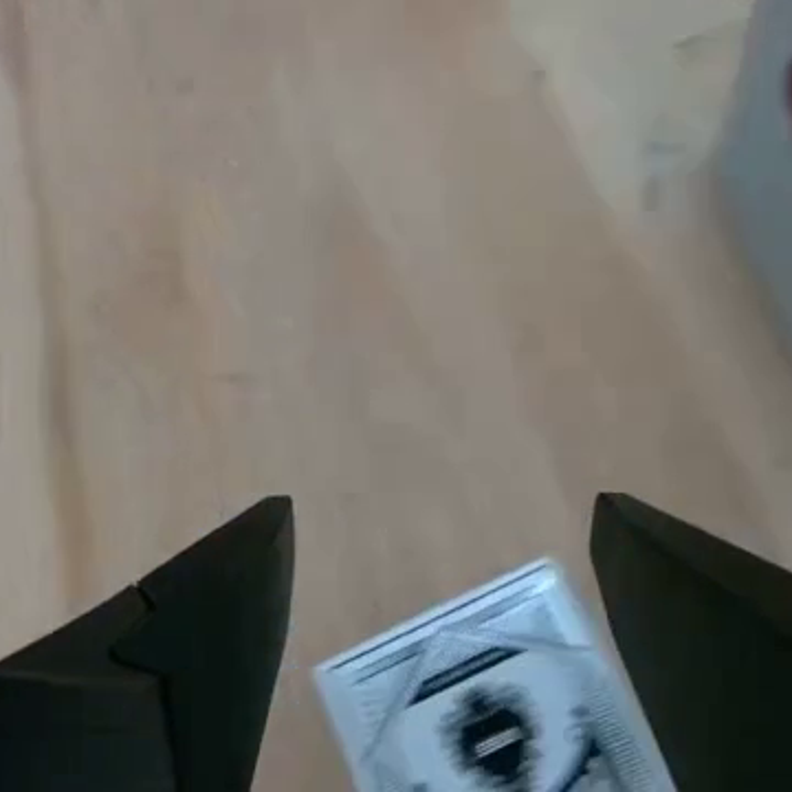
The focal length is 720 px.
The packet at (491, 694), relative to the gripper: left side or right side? Right.
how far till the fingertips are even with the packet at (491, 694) About 4 cm.
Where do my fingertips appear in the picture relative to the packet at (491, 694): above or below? Above.
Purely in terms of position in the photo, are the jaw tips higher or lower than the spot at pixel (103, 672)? Higher.
